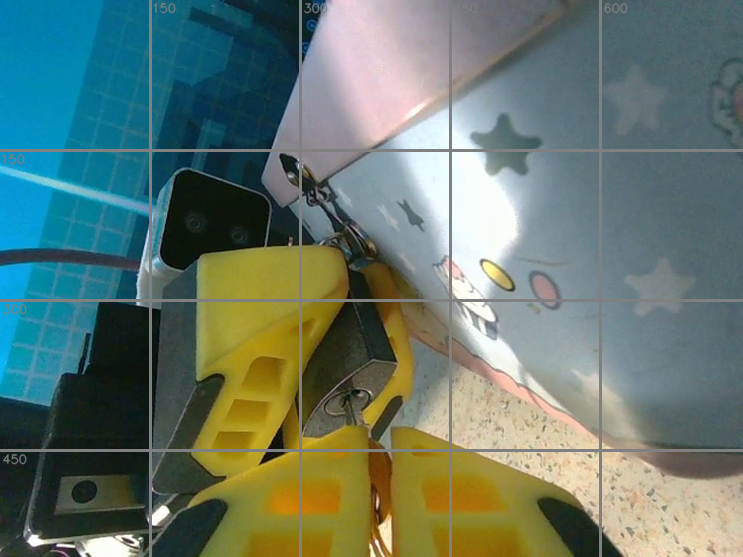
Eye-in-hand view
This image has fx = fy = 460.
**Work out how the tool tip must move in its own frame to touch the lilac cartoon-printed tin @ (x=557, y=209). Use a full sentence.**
Seen from the gripper's frame, the fingertips reach the lilac cartoon-printed tin @ (x=557, y=209) by moving 2.0 cm right, 5.7 cm up and 1.7 cm back.

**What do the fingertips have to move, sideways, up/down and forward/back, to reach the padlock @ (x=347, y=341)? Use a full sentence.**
To bring the fingertips to the padlock @ (x=347, y=341), the gripper must move 0.7 cm left, 1.6 cm up and 1.6 cm forward.

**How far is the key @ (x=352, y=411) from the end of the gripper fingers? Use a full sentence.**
From the end effector fingertips to the key @ (x=352, y=411) it is 1.5 cm.

